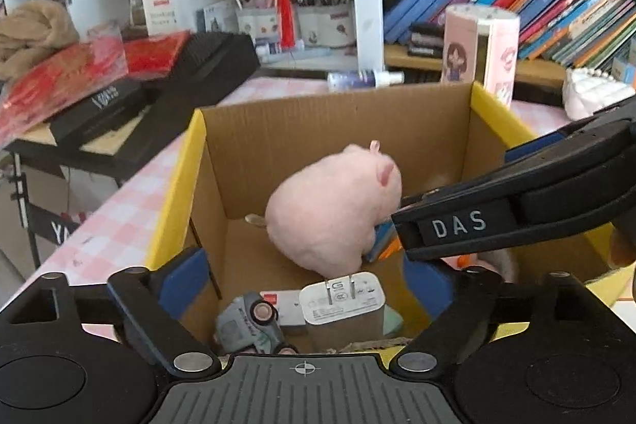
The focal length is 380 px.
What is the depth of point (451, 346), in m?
0.063
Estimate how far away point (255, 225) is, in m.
0.346
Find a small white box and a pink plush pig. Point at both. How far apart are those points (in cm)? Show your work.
Small white box: at (158, 8), depth: about 77.8 cm
Pink plush pig: at (323, 214), depth: about 25.2 cm
Offset in the image plane: about 51.3 cm
Depth offset = 77.8 - 25.2 = 52.6 cm
Straight-line distance = sqrt(offset in the image plane^2 + depth offset^2) = sqrt(51.3^2 + 52.6^2) = 73.5 cm
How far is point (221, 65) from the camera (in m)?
0.615
